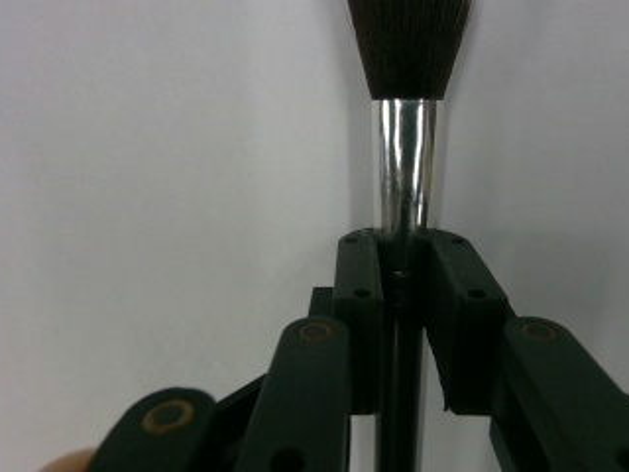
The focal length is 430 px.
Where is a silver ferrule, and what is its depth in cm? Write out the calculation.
Position in the image: (403, 117)
Edges: (405, 101), (405, 272)
Span in the image = 272 - 101 = 171 px
Actual span: about 3.4 cm
Depth = focal length * actual span / span in the image = 430 * 3.4 / 171 = 8.5 cm
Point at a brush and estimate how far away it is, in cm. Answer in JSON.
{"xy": [407, 30], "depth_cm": 7.8}
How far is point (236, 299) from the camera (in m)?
0.115
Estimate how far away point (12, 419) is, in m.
0.127
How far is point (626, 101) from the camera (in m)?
0.099
